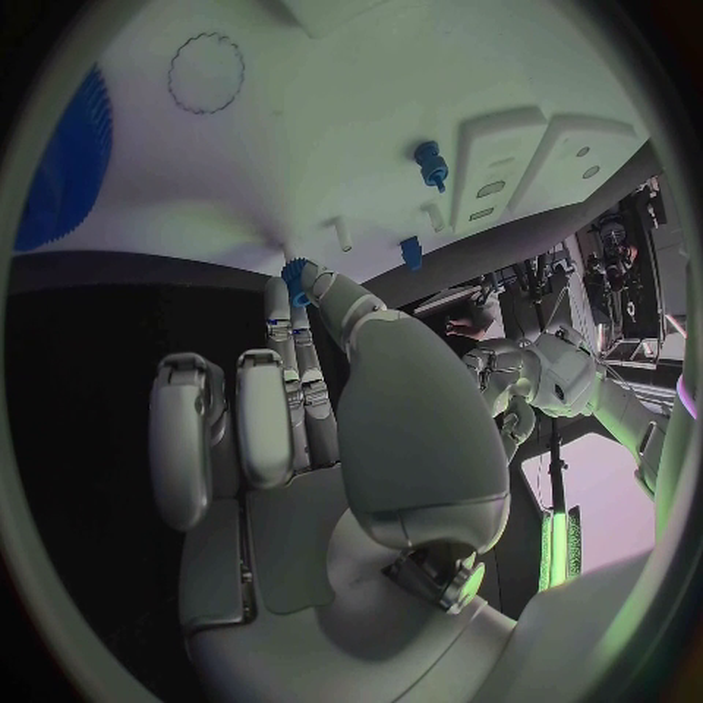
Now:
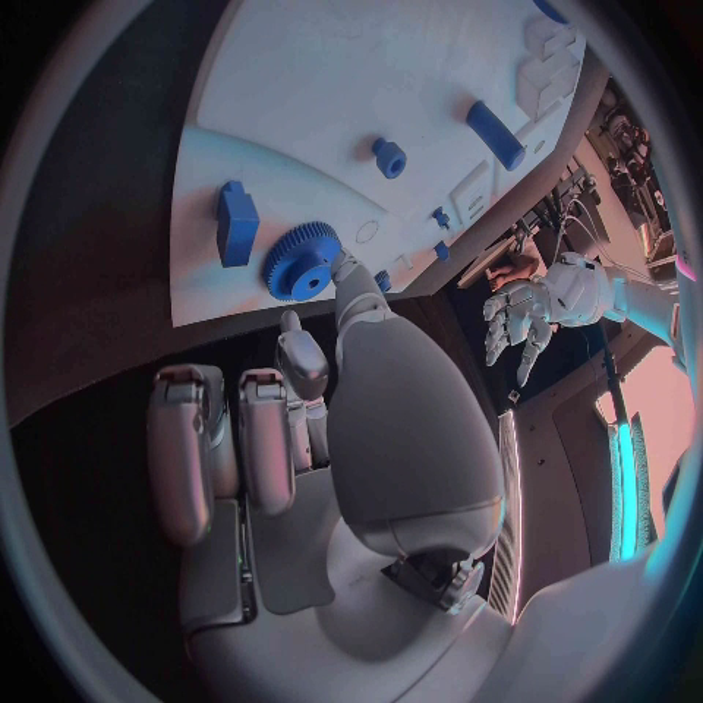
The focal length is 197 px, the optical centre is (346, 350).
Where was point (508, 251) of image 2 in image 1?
[470, 299]
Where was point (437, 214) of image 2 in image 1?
[425, 153]
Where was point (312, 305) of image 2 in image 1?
[145, 261]
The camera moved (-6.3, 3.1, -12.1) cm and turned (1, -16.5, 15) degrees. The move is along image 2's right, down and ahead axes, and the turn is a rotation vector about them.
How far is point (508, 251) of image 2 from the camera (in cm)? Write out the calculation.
In image 1: (470, 299)
Lens distortion: too large to triangulate
Depth ≈ 123.2 cm
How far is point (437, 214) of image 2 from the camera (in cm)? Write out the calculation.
In image 1: (425, 153)
Lens distortion: too large to triangulate
Depth ≈ 18.9 cm
